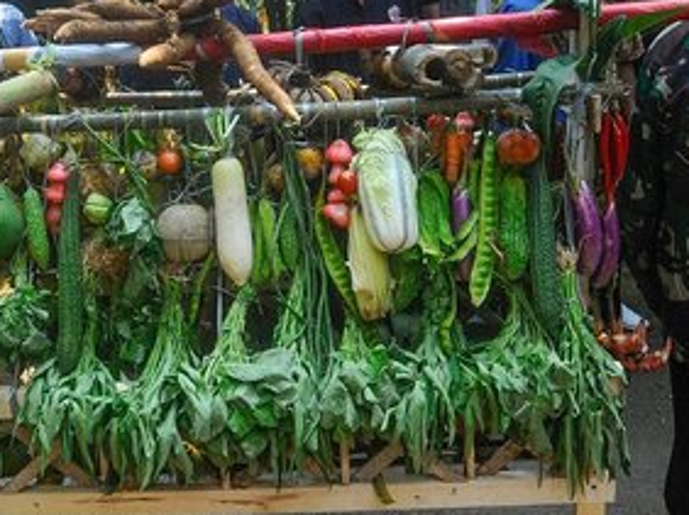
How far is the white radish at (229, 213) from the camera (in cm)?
260.5
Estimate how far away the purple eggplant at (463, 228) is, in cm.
264.1
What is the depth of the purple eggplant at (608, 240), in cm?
262.7
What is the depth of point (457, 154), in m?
2.666
